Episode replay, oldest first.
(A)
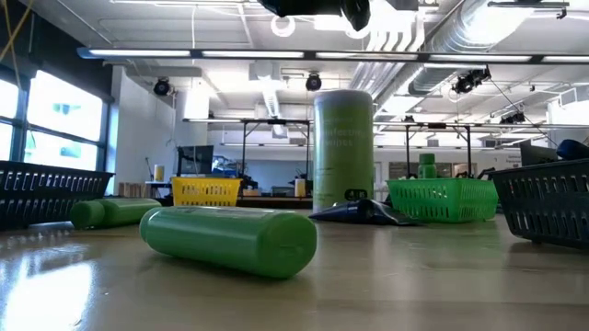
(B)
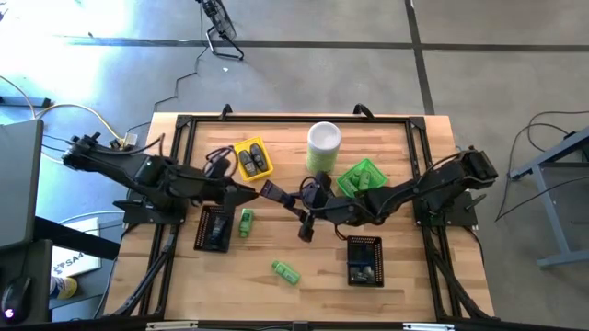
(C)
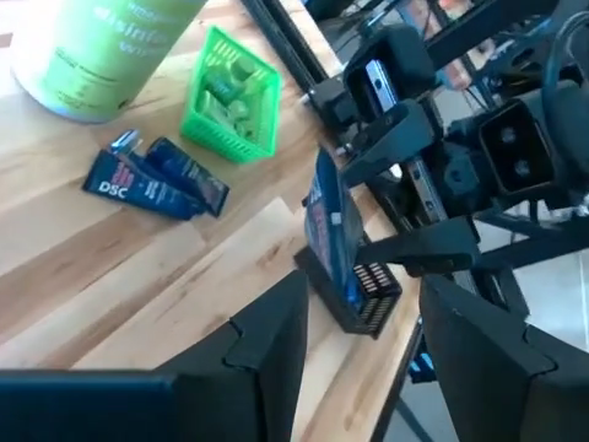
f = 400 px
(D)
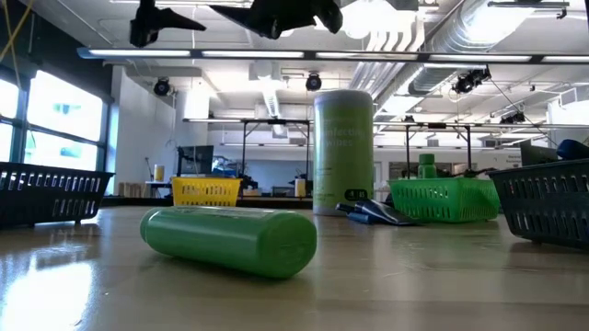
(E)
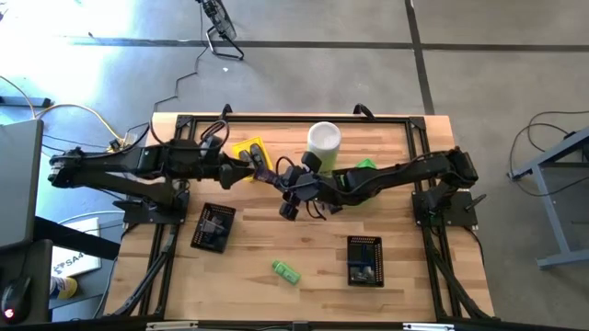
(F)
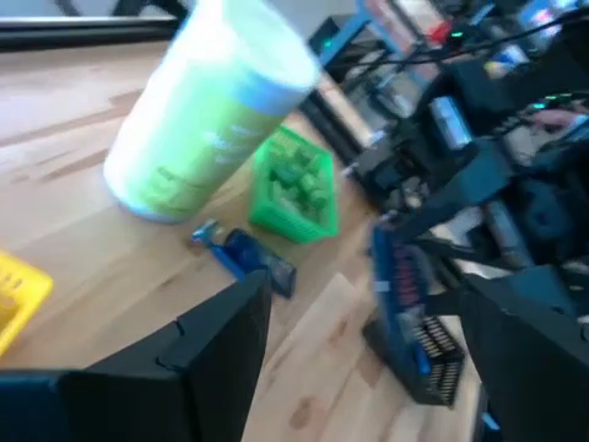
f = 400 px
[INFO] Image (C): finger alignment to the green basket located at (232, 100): left by 0.12 metres, then up by 0.03 metres
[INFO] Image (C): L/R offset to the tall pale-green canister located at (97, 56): left by 0.19 metres
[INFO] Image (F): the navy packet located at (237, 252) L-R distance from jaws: left by 0.11 metres
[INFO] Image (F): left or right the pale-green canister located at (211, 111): left
